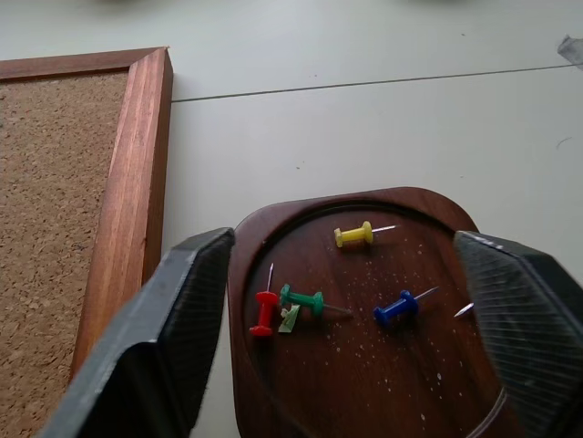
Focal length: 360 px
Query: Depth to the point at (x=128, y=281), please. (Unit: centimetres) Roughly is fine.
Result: 12 centimetres
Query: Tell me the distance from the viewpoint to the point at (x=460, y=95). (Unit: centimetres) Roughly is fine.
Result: 20 centimetres
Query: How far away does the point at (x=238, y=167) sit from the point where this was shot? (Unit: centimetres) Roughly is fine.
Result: 16 centimetres
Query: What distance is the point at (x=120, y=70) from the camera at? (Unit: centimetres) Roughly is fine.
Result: 19 centimetres
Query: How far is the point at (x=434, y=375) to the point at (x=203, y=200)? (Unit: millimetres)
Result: 106 millimetres
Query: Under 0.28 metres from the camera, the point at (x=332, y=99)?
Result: yes
